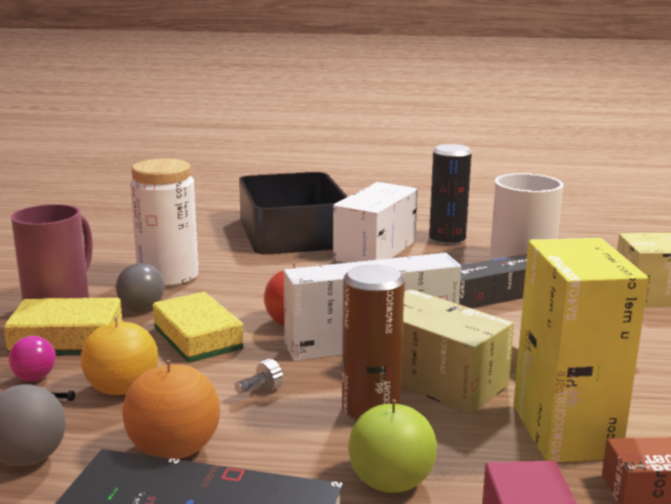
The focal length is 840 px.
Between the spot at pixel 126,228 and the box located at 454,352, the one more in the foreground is the box located at 454,352.
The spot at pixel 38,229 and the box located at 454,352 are 46.4 centimetres apart.
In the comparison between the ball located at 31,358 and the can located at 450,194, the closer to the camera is the ball.
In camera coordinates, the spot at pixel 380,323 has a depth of 70.8 centimetres.
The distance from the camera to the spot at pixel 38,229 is 90.1 centimetres.
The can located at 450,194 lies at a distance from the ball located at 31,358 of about 59.6 centimetres.
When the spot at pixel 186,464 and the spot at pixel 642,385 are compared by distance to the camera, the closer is the spot at pixel 186,464.
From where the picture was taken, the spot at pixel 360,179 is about 150.2 centimetres away.
